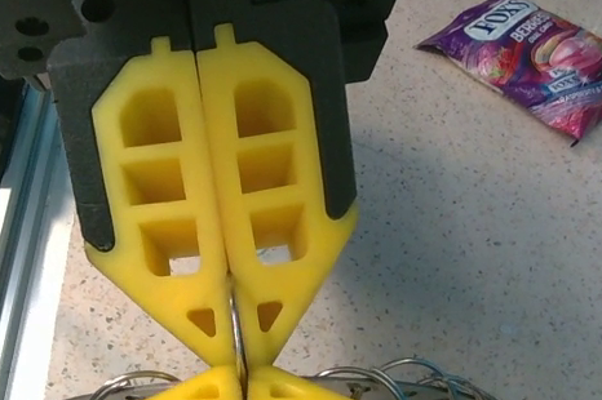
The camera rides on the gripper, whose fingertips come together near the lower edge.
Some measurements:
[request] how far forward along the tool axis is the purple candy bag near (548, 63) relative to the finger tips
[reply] Approximately 36.5 centimetres.
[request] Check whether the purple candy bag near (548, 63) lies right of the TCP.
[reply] yes
